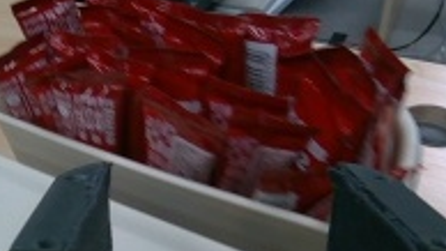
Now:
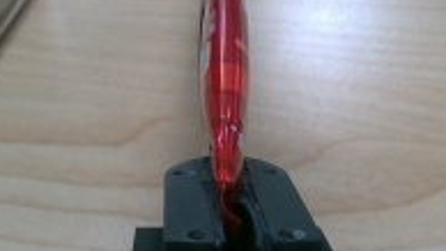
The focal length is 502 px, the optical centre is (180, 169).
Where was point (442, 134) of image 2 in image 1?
out of view
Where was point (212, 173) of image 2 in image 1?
on the gripper
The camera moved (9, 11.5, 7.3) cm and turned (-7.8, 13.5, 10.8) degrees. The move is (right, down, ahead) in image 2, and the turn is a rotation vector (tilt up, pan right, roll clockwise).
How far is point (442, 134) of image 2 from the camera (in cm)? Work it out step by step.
In image 1: out of view, so can't triangulate
Estimated depth ≈ 14.4 cm
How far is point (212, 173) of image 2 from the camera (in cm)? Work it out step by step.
In image 1: it moves with the camera, so can't triangulate
Estimated depth ≈ 9.7 cm
